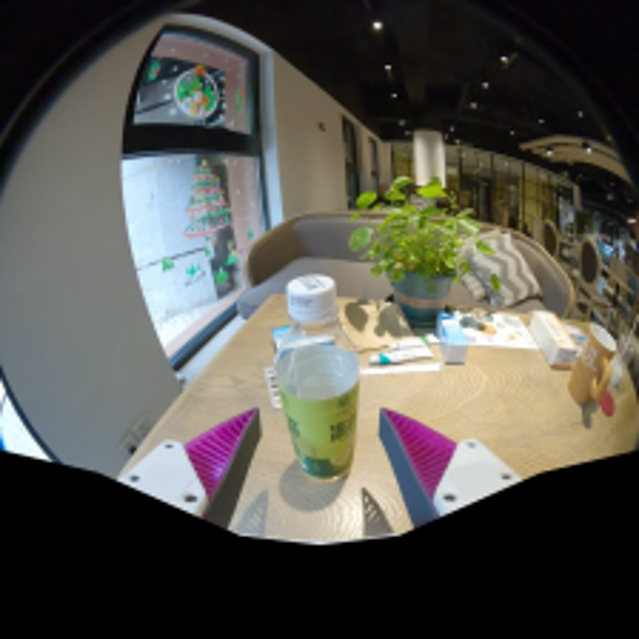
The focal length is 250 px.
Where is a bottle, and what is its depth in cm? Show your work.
Pixel: (315, 363)
Opposite edges: (278, 376), (358, 376)
Apparent size = 358 − 278 = 80 px
Real size ≈ 5.5 cm
Distance from the camera = focal length × real size ÷ apparent size = 250 × 5.5 ÷ 80 = 17.2 cm
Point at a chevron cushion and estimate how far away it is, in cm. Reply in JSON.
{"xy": [509, 263], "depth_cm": 100.1}
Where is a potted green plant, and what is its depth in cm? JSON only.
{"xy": [417, 246], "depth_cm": 42.1}
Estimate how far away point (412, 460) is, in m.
0.088
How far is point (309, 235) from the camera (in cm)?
151.1
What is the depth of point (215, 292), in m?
1.289
